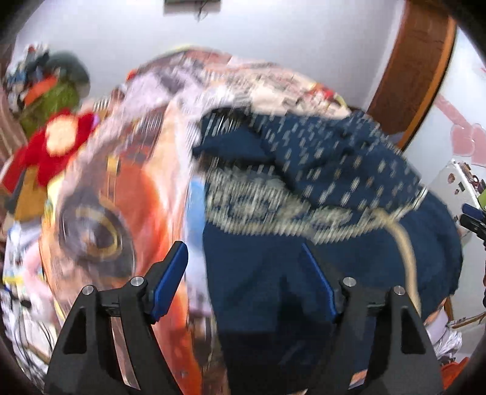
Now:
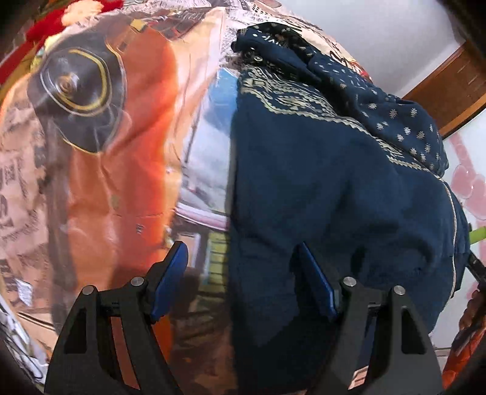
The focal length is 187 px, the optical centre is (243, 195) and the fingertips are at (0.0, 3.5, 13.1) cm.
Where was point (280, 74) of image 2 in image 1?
[237, 169]
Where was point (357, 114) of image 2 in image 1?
[301, 191]
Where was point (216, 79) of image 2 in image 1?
[188, 195]
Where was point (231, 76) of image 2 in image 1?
[199, 187]
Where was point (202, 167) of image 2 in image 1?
[195, 281]
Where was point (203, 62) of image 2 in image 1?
[177, 174]
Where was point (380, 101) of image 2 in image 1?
[326, 159]
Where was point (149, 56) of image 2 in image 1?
[133, 193]
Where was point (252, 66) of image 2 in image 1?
[212, 172]
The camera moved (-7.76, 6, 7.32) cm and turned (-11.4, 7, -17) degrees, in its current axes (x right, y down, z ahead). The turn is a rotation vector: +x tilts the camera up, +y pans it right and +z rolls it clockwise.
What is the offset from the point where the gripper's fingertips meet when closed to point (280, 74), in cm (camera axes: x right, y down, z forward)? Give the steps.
In image 1: (237, 169)
Lens distortion: too large to triangulate
Depth: about 22.4 cm
Right of the camera: about 5.3 cm
Down from the camera: about -17.3 cm
From the fingertips = (right, down, depth) - fingertips = (5.3, -17.3, 22.4) - (0.0, 3.5, 13.1) = (5.3, -20.8, 9.3) cm
Would closing now pinch that exact spot? no
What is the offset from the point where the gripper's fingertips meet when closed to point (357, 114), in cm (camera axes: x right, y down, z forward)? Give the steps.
In image 1: (301, 191)
Lens distortion: too large to triangulate
Depth: about 16.8 cm
Right of the camera: about 12.9 cm
Down from the camera: about -9.2 cm
From the fingertips = (right, down, depth) - fingertips = (12.9, -9.2, 16.8) - (0.0, 3.5, 13.1) = (12.9, -12.7, 3.7) cm
Would closing now pinch that exact spot? no
